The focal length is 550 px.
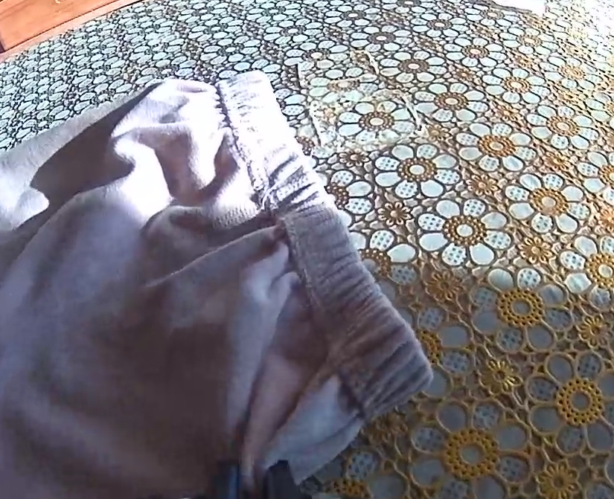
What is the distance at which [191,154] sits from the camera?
246mm

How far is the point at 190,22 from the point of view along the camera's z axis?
432 mm

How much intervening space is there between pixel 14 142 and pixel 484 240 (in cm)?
32.1

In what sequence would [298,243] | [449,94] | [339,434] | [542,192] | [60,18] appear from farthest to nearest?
[60,18]
[449,94]
[542,192]
[298,243]
[339,434]

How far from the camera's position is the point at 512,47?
34.6 cm

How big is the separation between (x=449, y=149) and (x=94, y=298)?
0.188 metres

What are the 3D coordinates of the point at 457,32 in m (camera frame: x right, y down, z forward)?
(0.108, -0.158, 0.365)

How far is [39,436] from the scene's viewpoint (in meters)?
0.169

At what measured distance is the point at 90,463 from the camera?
162 mm

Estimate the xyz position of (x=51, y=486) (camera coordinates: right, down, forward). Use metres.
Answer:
(-0.085, 0.077, 0.158)

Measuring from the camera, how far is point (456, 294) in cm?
22.0

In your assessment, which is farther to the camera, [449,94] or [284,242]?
[449,94]

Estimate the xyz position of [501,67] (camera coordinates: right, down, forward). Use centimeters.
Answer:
(12.6, -12.1, 32.9)

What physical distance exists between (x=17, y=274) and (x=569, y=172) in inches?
10.45

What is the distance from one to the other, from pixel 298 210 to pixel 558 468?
13.5 cm

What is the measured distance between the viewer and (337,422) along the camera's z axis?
16.3 cm

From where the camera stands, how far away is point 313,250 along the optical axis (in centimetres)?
19.9

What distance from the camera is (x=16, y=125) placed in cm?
37.4

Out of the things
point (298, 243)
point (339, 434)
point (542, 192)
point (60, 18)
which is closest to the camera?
point (339, 434)

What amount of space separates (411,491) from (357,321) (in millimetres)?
60

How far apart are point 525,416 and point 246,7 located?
0.387m

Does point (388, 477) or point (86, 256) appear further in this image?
point (86, 256)

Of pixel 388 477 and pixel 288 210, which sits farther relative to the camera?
pixel 288 210
